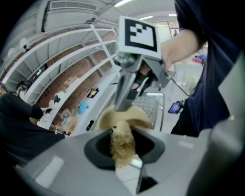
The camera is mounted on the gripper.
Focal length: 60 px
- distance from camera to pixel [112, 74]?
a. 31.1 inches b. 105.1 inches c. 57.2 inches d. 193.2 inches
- c.
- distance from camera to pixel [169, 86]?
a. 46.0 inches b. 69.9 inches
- a.
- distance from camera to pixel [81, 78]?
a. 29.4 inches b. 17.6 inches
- a.
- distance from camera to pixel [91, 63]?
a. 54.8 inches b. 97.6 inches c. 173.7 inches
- a.
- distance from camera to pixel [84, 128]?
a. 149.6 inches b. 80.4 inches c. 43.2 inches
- c.
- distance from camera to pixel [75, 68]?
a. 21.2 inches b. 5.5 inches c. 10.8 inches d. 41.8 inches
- d.
